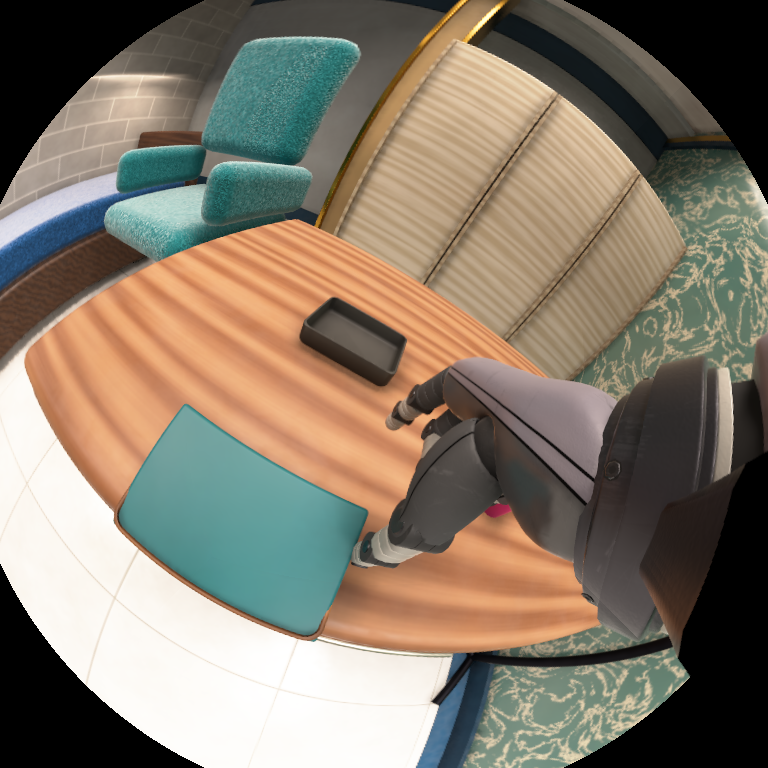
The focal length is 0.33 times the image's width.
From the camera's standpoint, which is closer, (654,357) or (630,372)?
(654,357)

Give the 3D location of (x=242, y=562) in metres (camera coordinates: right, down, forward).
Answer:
(-0.072, 0.090, 0.093)

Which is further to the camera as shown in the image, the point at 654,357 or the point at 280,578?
the point at 654,357

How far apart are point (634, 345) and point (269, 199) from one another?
165.8 centimetres

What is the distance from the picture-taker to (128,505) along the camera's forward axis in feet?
0.248

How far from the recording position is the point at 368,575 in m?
0.159

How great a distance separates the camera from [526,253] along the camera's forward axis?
2.862 ft

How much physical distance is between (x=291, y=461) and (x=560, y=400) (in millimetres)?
195

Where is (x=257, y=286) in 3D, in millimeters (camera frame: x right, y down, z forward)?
(-179, -138, 314)

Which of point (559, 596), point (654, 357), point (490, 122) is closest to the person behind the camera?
point (559, 596)

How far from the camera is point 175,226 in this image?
510 mm

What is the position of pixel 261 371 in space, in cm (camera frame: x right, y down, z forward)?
(-12.2, -1.2, 23.4)

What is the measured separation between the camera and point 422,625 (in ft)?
0.464

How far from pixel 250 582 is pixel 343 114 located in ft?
7.573

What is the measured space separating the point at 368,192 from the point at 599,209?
101.5 cm

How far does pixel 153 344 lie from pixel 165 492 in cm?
17.9

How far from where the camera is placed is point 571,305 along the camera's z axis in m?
0.937

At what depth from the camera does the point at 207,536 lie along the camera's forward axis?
92 mm

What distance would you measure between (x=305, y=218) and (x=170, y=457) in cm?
217.5

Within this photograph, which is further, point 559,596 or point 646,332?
point 646,332

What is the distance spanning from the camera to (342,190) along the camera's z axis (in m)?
1.211

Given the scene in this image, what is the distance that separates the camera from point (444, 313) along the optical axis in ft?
1.809

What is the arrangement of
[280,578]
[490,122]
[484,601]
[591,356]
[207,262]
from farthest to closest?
[591,356] → [490,122] → [207,262] → [484,601] → [280,578]
